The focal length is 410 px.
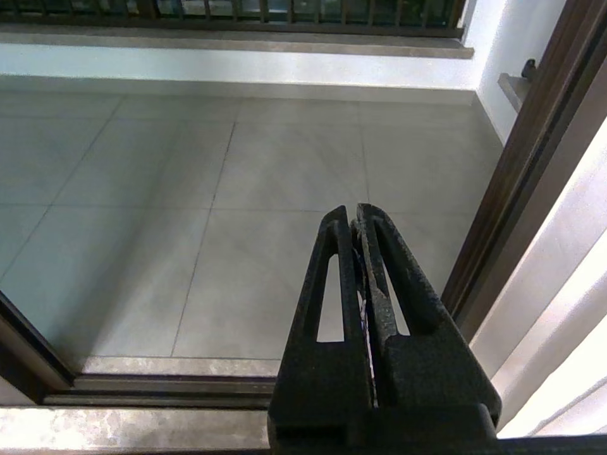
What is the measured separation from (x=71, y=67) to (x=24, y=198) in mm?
887

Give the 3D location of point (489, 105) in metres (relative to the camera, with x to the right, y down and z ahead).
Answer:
(0.844, -0.559, 1.829)

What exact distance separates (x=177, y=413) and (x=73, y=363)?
0.37 m

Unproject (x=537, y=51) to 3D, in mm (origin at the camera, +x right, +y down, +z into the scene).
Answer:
(852, -644, 1451)

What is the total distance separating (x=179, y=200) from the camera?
1.57 m

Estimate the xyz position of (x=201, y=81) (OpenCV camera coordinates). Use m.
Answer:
(-0.515, -0.736, 2.080)

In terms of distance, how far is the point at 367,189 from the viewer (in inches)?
62.61

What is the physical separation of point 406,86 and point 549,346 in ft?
5.57

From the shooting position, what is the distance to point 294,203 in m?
1.55

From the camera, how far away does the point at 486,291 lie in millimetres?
643

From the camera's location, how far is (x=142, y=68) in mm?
2076

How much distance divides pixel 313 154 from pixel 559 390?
1.36 metres

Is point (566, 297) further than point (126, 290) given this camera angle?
No

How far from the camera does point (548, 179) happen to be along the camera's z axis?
1.492 feet

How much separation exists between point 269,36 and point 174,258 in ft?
3.78

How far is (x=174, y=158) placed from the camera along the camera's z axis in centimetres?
172.0

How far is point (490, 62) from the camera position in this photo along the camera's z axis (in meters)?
1.77

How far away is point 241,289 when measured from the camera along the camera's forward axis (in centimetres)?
131.3

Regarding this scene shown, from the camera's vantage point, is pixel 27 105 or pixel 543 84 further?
pixel 27 105

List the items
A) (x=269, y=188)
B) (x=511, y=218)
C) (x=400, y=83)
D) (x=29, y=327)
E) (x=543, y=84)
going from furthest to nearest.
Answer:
1. (x=400, y=83)
2. (x=269, y=188)
3. (x=29, y=327)
4. (x=511, y=218)
5. (x=543, y=84)

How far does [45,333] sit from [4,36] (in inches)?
63.74

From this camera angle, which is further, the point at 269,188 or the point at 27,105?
the point at 27,105

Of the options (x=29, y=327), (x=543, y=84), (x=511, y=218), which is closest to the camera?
(x=543, y=84)
